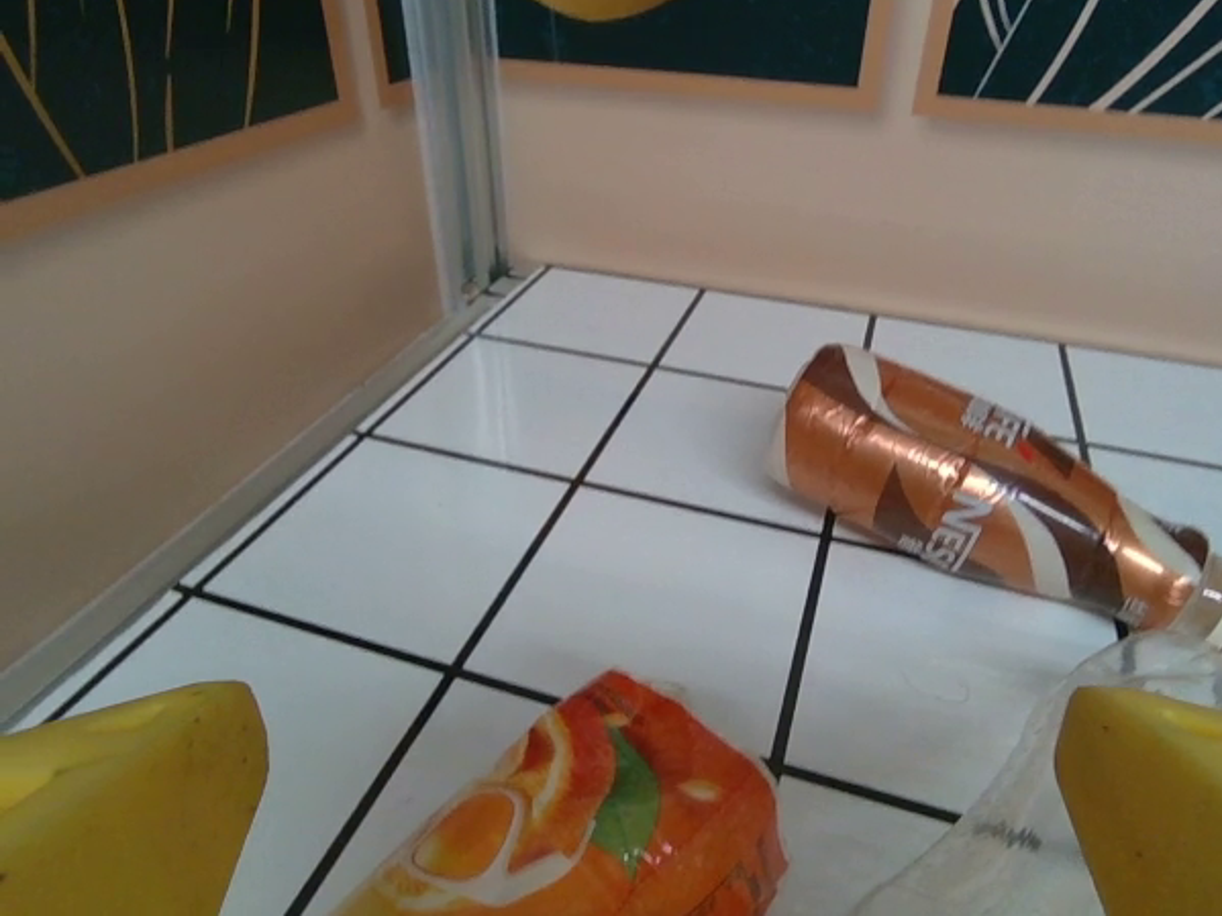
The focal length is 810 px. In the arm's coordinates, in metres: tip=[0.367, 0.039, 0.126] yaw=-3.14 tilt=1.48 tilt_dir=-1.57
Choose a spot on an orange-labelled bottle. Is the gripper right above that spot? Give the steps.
Orange-labelled bottle: at (594, 825)
Going straight down, the gripper lands: below the image
Gap right in the image ~ -0.010 m
Gap up in the image ~ 0.023 m
Image right, in the arm's axes = (cos(yaw), sin(yaw)) = (cos(-3.14), sin(-3.14)) = (-1.000, -0.002)
Image up, in the arm's axes = (-sin(yaw), cos(yaw)) = (0.002, -1.000)
Move = gap right * image right + gap up * image up = -0.010 * (-1.000, -0.002) + 0.023 * (0.002, -1.000) = (0.010, -0.023) m
Target = tip + move = (0.367, 0.039) + (0.010, -0.023) = (0.377, 0.016) m
Distance to move = sqrt(0.010**2 + (-0.023)**2) = 0.025 m
Lined up (within 0.02 m)? 0.025 >= 0.02, so no
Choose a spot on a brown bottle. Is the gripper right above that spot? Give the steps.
Brown bottle: at (959, 511)
Going straight down, the gripper lands: below the image
Gap right in the image ~ 0.099 m
Gap up in the image ~ 0.144 m
Image right, in the arm's axes = (cos(yaw), sin(yaw)) = (cos(-3.14), sin(-3.14)) = (-1.000, -0.002)
Image up, in the arm's axes = (-sin(yaw), cos(yaw)) = (0.002, -1.000)
Move = gap right * image right + gap up * image up = 0.099 * (-1.000, -0.002) + 0.144 * (0.002, -1.000) = (-0.099, -0.144) m
Target = tip + move = (0.367, 0.039) + (-0.099, -0.144) = (0.268, -0.105) m
Distance to move = sqrt((-0.099)**2 + (-0.144)**2) = 0.175 m
Lined up (within 0.02 m)? 0.175 >= 0.02, so no
